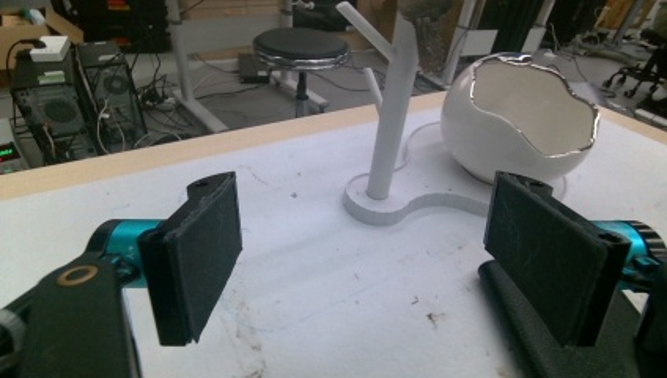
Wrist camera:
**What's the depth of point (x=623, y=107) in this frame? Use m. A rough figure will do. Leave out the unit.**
2.4

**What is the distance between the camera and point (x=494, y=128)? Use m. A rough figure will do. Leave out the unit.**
0.3

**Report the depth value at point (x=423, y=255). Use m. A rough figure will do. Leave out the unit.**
0.3

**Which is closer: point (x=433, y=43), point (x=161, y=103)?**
point (x=433, y=43)

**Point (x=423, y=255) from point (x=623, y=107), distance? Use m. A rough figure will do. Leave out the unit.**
3.0

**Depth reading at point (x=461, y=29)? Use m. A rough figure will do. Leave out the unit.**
2.2

